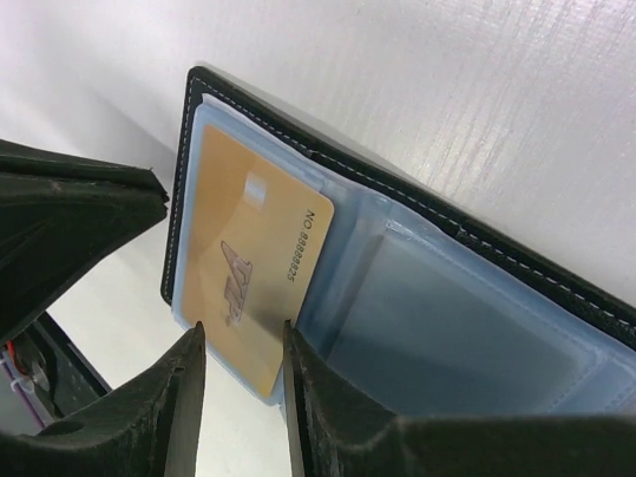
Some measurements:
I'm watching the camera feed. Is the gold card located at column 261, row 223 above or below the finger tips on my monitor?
Above

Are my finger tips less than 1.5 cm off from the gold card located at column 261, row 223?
Nope

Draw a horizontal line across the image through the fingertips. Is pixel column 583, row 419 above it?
Nope

